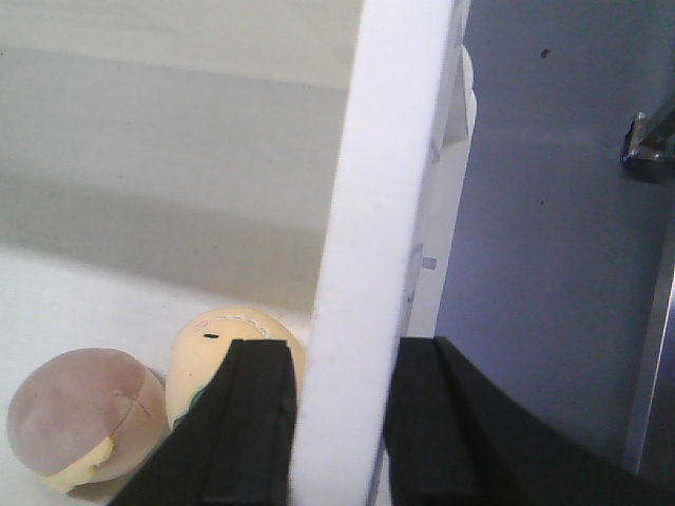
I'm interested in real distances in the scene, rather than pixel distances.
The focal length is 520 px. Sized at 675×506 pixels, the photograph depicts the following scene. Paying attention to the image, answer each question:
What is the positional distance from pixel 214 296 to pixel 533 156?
934mm

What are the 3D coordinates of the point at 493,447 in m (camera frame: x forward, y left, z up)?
(0.071, -0.021, -0.029)

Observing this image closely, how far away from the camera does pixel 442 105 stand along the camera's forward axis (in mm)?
94

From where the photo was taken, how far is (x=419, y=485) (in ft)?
0.238

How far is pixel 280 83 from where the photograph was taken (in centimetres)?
36.8

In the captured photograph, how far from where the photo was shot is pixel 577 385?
1025mm

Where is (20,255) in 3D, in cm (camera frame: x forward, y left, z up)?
(39.3, 23.6, -1.5)

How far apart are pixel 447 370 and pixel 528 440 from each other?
2.4cm

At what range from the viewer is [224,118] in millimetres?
374

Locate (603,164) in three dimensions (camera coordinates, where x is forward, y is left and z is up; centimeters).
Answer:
(109.3, -55.5, 14.8)

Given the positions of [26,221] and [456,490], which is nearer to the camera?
[456,490]

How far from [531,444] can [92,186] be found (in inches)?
14.79

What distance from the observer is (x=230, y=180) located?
1.195 feet

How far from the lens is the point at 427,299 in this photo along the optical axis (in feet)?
1.034

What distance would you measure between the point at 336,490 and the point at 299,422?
13mm

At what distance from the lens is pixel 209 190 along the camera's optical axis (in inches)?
14.37

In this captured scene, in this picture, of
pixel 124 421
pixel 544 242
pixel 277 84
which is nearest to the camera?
pixel 124 421

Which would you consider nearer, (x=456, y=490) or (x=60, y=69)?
(x=456, y=490)

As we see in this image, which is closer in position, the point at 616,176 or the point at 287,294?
the point at 287,294

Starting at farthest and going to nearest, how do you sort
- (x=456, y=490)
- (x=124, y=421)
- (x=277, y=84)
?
(x=277, y=84) → (x=124, y=421) → (x=456, y=490)

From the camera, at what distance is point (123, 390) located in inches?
11.01

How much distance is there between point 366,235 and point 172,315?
0.917 ft

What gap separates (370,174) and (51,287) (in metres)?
0.351
